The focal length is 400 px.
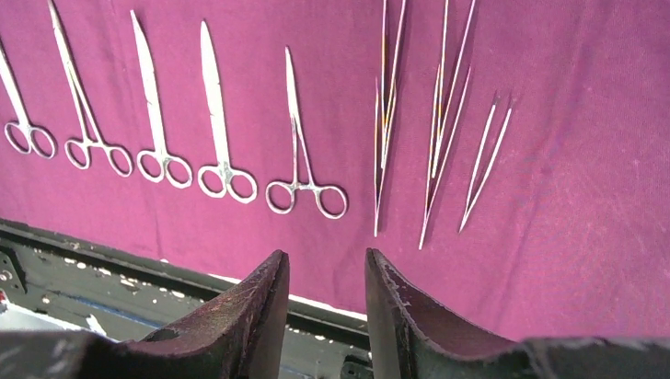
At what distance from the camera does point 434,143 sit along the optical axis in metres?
0.257

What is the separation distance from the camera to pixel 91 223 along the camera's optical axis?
0.399 metres

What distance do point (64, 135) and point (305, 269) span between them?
0.243m

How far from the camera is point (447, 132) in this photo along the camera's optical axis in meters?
0.252

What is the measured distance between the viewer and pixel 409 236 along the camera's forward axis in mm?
297

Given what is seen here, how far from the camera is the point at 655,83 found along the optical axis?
0.207m

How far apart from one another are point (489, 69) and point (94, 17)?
0.272 meters

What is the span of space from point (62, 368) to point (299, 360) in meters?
0.407

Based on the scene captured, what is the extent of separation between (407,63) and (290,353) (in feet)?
1.014

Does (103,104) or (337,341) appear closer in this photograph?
(103,104)

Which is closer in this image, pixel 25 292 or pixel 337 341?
pixel 337 341

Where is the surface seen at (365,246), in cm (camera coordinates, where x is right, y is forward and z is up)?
(2.4, 31.2, -4.5)

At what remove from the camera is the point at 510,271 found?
285mm

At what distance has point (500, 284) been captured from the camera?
0.293 meters

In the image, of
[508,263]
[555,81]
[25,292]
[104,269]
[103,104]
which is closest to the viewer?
[555,81]

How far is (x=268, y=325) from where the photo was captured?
0.304ft

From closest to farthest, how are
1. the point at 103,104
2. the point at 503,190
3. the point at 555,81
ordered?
the point at 555,81 < the point at 503,190 < the point at 103,104

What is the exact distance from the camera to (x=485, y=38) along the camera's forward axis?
0.723 feet

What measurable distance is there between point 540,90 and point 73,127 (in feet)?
1.188

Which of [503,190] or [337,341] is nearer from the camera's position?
[503,190]

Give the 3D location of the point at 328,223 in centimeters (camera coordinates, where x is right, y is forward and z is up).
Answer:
(-0.5, 31.2, -2.6)

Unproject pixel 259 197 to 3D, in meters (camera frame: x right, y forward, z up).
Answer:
(-0.060, 0.320, -0.006)

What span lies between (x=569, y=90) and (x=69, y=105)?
0.370 meters
